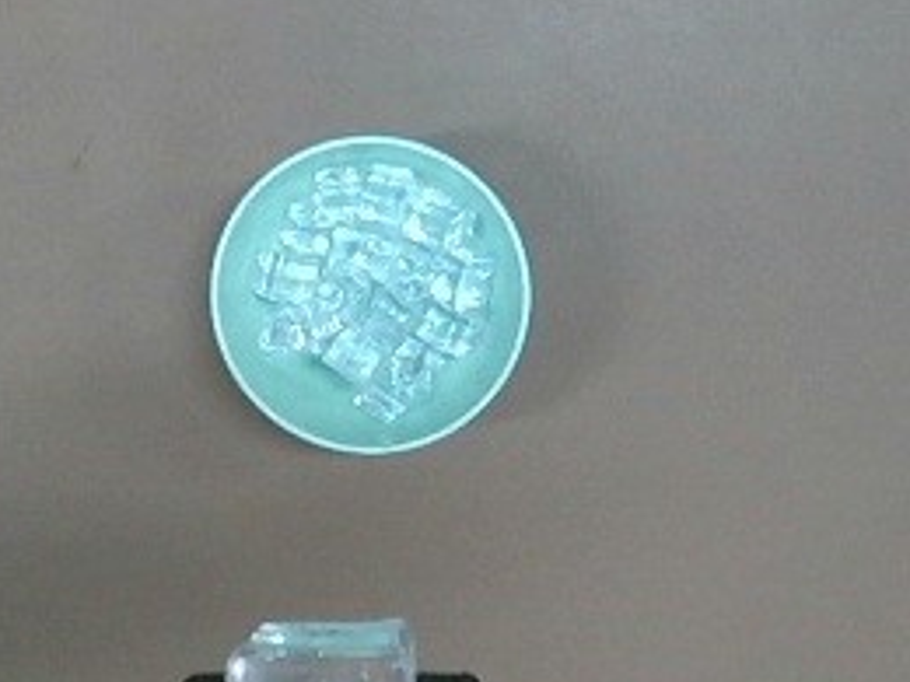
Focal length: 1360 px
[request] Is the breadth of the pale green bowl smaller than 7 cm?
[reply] No.
